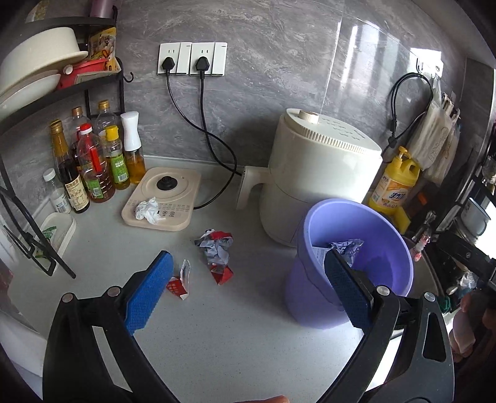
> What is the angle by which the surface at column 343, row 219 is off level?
about 80 deg
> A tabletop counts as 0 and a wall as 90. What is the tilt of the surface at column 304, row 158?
about 89 deg
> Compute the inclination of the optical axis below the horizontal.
about 40 deg
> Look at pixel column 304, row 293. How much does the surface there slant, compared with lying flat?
about 82 deg
